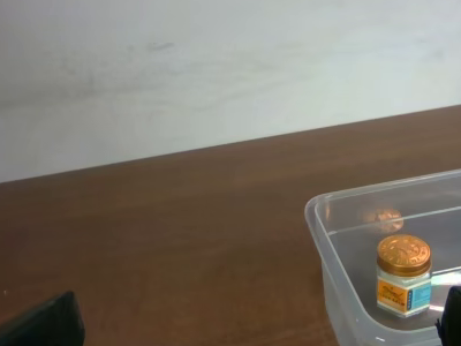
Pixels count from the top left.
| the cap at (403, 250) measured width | 3.7 cm |
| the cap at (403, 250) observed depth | 28.2 cm |
